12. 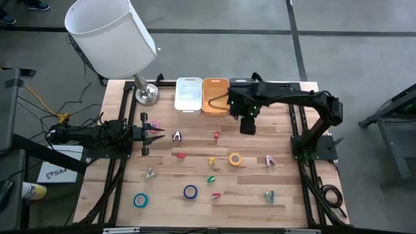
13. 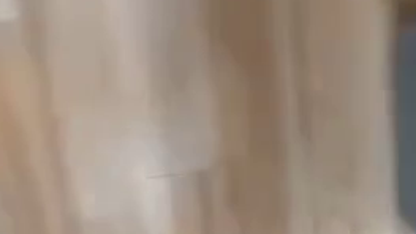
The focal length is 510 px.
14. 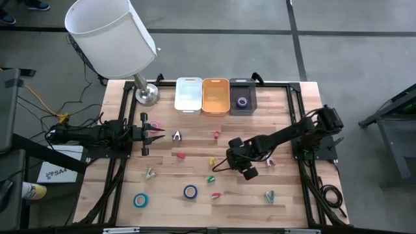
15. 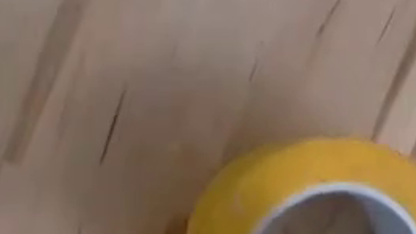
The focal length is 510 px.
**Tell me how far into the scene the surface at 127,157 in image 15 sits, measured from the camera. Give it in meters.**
It's roughly 0.129 m from the lens.

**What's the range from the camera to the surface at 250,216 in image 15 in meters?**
0.106 m or so.

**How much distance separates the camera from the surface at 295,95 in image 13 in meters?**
It's roughly 0.267 m from the lens.

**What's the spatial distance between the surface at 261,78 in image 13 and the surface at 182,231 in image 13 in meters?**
0.092 m

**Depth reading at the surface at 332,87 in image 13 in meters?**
I'd estimate 0.267 m.

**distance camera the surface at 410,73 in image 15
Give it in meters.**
That's 0.136 m.

